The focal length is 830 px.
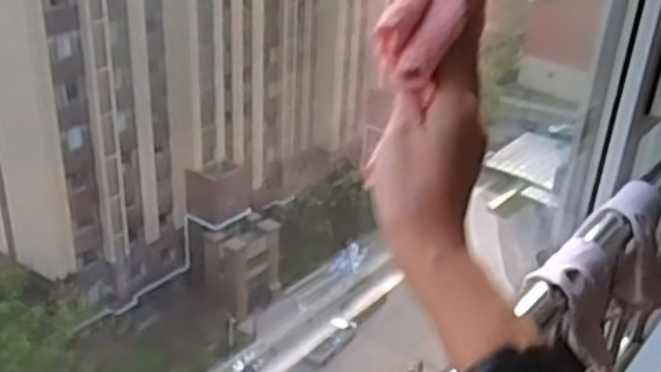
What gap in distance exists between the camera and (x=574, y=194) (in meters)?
0.922

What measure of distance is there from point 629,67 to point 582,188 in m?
0.149

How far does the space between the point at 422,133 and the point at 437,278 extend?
0.079 m

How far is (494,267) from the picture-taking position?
2.622 feet

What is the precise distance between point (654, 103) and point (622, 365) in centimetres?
40.2

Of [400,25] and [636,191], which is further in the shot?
[636,191]

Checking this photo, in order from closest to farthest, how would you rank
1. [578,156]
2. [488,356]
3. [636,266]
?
[488,356] → [636,266] → [578,156]

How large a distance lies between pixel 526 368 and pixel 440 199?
0.315 ft

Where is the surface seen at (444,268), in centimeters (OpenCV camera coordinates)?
(5.7, 4.1, 40.3)

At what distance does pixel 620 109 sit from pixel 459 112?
0.496 meters

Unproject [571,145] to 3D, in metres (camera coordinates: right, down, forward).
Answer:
(0.272, -0.045, 0.908)

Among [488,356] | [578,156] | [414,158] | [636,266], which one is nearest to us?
[488,356]

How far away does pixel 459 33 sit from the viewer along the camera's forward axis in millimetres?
452

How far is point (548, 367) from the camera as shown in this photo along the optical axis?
0.383 meters

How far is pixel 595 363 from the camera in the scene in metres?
0.702

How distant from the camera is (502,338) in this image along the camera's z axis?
388 millimetres

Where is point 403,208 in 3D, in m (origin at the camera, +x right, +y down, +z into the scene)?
(0.038, 0.011, 0.422)

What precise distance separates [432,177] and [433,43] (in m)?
0.072

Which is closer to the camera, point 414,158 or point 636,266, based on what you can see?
point 414,158

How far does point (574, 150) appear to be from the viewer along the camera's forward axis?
2.979 ft

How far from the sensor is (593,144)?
891 millimetres

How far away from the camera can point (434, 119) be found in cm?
43.8

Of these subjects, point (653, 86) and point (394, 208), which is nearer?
point (394, 208)
